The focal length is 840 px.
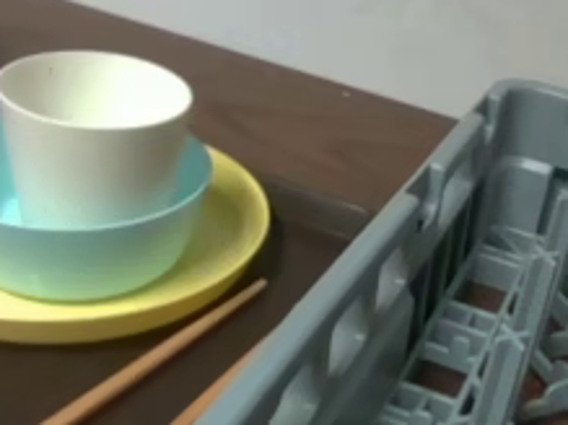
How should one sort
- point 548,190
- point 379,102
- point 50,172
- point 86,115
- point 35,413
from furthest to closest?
point 379,102 → point 548,190 → point 86,115 → point 50,172 → point 35,413

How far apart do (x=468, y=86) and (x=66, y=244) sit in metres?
0.347

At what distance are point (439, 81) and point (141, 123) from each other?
0.963 feet

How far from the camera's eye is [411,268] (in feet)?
1.070

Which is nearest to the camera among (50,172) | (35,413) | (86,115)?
(35,413)

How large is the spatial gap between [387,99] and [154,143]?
1.028ft

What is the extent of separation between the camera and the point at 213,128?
570 mm

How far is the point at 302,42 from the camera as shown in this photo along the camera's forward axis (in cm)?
66.4

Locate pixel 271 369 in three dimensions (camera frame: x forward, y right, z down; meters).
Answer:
(0.223, -0.002, 0.041)

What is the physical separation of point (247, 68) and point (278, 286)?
11.41 inches

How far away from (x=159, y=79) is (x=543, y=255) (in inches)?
7.33

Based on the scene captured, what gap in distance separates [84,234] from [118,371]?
0.057m

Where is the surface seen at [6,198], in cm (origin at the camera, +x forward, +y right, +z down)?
(41.3, -12.1, -0.6)

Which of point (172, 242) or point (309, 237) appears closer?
point (172, 242)

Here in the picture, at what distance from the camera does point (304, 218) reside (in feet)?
1.555

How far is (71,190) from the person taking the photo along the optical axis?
1.198 ft

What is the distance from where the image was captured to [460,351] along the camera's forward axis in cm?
37.2

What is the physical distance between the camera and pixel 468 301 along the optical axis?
16.52 inches

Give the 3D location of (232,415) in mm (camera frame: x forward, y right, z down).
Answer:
(207, -12, 49)

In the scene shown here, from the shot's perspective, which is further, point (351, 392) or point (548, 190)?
point (548, 190)

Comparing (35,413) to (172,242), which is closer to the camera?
(35,413)

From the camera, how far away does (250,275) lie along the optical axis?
42.5 centimetres

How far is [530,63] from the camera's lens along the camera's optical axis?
58.0cm
